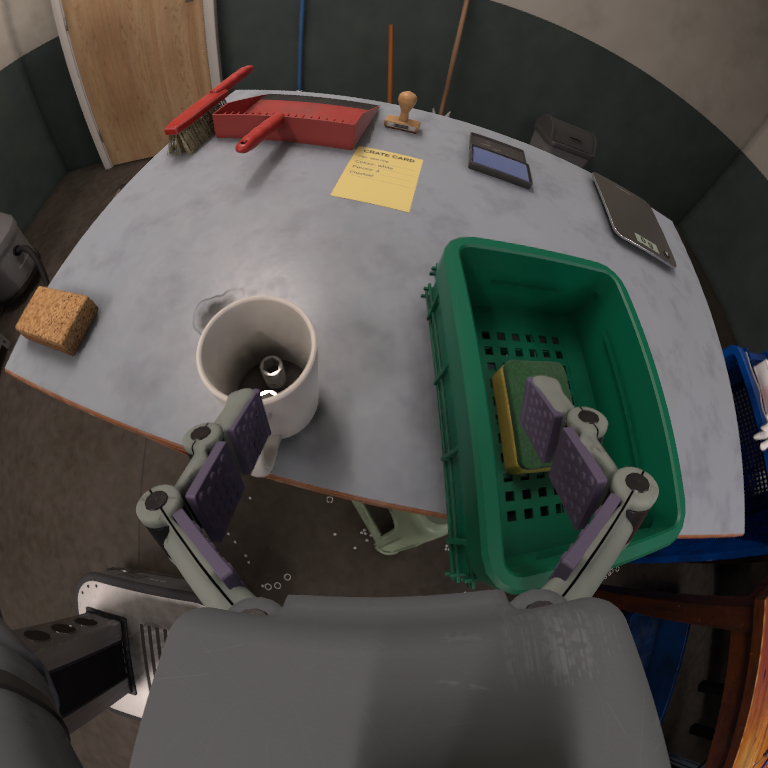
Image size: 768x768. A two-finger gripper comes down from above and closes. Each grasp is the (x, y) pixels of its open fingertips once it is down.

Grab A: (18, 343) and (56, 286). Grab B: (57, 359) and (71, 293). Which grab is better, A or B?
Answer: B

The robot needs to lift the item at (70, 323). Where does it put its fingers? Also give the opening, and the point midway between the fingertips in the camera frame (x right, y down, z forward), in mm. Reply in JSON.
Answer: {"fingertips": [[52, 361], [84, 293]], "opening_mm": 90, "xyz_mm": [-358, -66, 280]}

